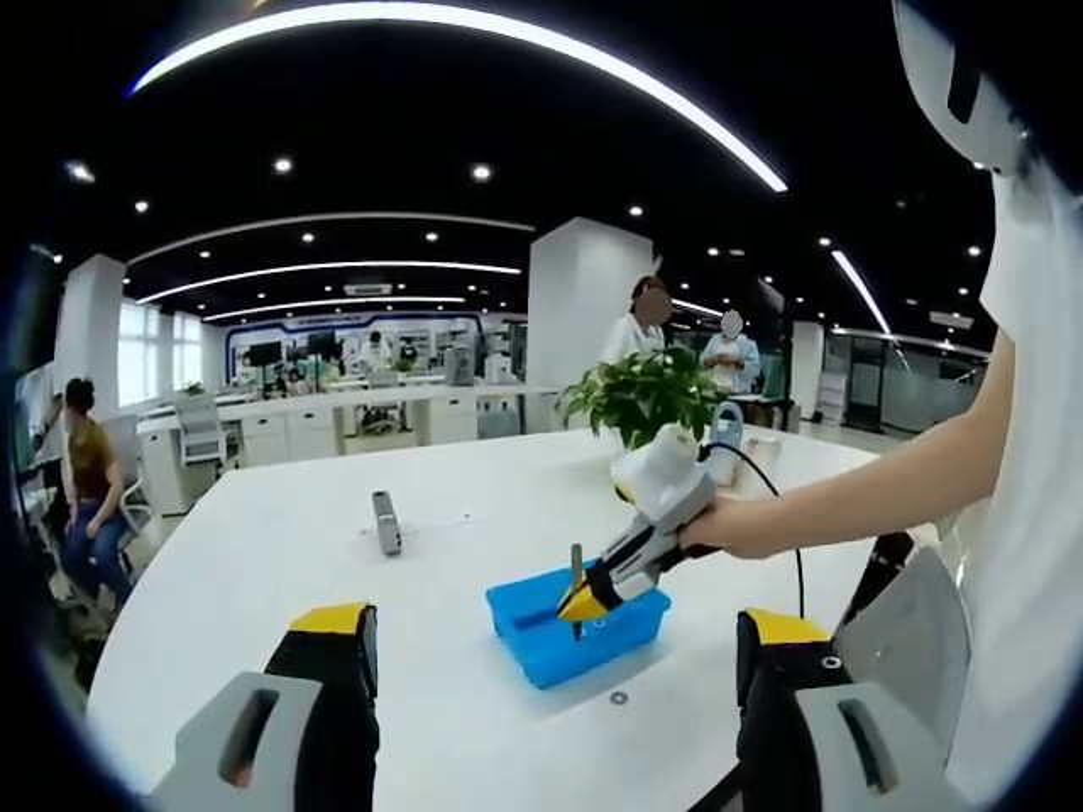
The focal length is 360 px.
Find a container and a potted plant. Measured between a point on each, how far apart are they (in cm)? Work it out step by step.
Container: at (544, 643), depth ≈ 33.7 cm
Potted plant: at (640, 393), depth ≈ 75.6 cm
Gap across the image ≈ 36.9 cm
Depth gap = 75.6 - 33.7 = 41.9 cm
Distance = √(gap across the image² + depth gap²) = √(36.9² + 41.9²) = 55.8 cm
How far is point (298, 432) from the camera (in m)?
1.975
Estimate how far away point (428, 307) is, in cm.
529.1
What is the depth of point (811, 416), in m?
4.911
